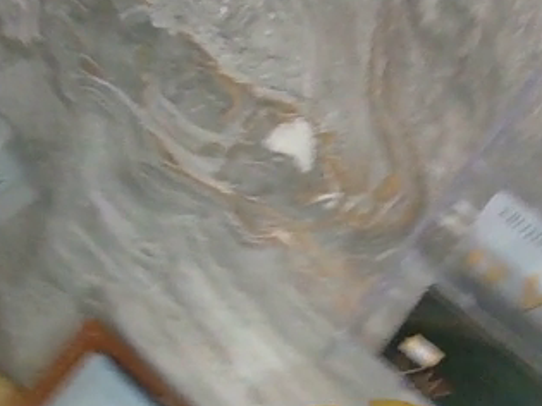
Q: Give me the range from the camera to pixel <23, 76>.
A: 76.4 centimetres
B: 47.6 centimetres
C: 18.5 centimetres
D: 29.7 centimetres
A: D
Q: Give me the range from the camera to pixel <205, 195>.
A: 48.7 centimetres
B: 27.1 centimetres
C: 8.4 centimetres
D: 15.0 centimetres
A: B
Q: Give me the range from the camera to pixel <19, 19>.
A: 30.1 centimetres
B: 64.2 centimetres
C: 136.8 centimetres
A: A
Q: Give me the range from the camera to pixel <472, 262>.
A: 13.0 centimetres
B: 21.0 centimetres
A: B
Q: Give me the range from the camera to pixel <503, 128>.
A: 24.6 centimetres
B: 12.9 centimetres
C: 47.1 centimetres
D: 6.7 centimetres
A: A
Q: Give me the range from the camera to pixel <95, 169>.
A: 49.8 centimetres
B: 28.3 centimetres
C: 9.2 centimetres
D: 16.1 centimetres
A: B
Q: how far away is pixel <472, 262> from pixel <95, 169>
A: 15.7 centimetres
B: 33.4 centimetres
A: A
